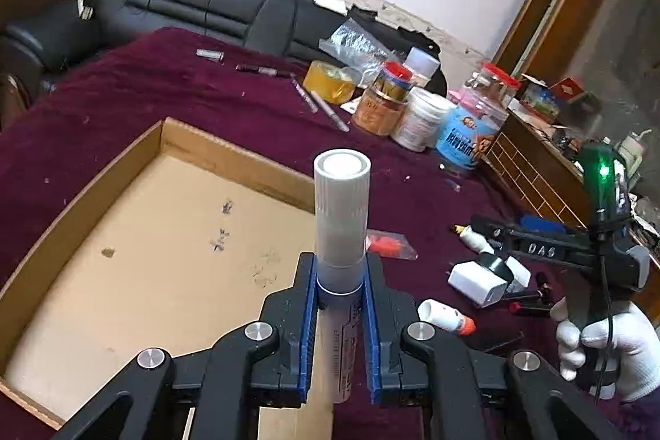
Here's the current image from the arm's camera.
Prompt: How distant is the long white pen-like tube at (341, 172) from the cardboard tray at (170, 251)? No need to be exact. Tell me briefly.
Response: They're about 22 cm apart.

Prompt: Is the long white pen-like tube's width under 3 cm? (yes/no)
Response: yes

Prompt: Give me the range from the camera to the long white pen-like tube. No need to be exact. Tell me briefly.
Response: Approximately 9 cm.

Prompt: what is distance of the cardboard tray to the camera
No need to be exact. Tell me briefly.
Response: Roughly 26 cm.

